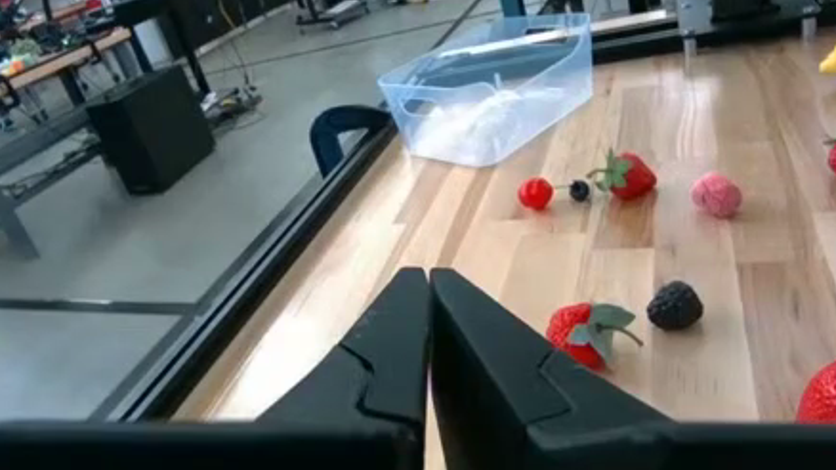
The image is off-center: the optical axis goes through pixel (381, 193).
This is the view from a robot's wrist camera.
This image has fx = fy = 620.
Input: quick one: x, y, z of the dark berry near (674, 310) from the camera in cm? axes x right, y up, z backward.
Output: 14.7, -5.9, -30.9
